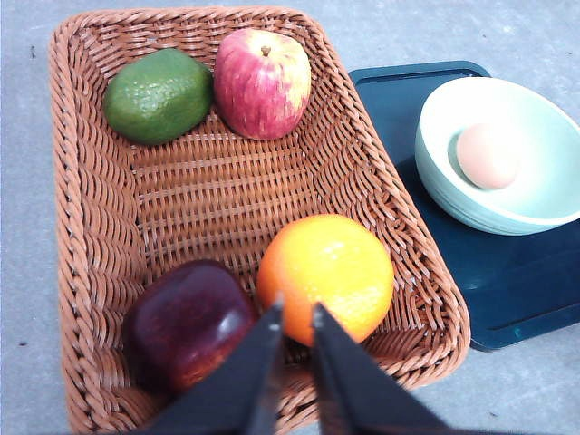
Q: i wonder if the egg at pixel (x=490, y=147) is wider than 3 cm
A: Yes
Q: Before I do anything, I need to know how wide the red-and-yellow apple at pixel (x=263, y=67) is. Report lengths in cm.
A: About 6.7 cm
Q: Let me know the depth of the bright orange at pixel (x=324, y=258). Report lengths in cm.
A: About 21.8 cm
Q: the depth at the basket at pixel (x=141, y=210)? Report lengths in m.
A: About 0.283 m
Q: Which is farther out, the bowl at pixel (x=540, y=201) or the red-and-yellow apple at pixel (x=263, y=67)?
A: The bowl
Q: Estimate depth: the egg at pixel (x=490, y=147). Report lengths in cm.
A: About 33.8 cm
